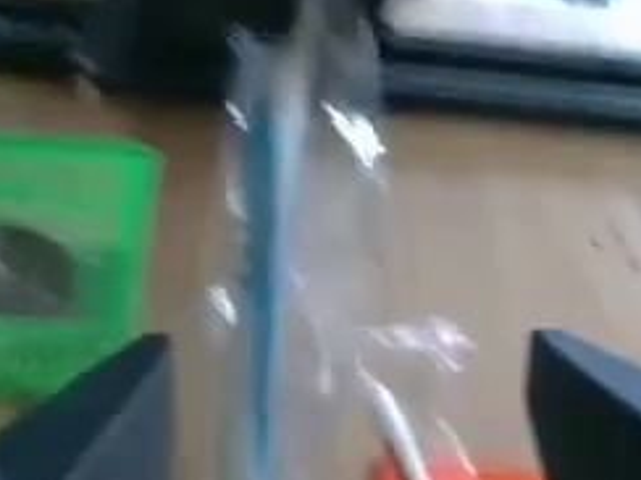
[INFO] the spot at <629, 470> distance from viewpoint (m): 0.08
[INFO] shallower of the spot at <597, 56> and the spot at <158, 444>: spot at <158, 444>
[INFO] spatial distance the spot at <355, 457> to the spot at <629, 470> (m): 0.27
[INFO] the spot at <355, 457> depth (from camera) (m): 0.34
